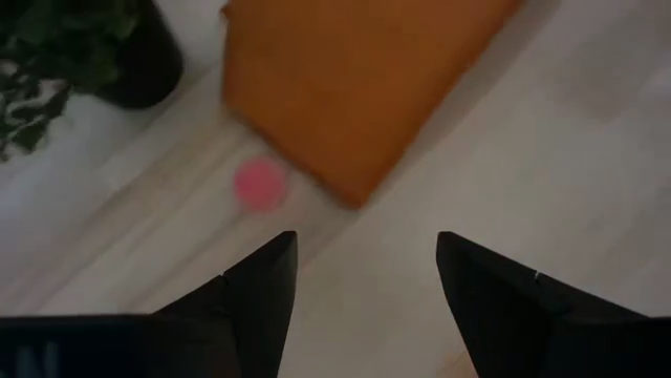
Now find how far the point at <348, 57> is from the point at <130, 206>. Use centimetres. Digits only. 17.0
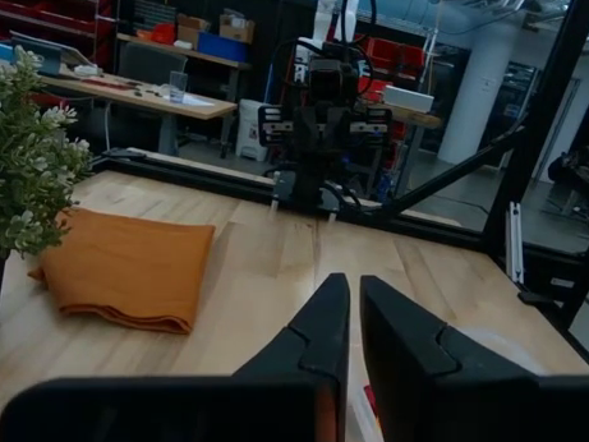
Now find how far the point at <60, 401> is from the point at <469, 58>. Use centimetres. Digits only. 571.8
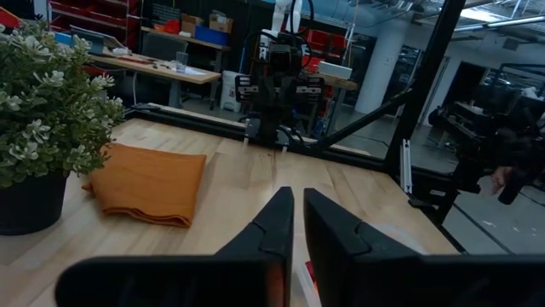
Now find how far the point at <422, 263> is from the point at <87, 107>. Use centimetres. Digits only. 31.3
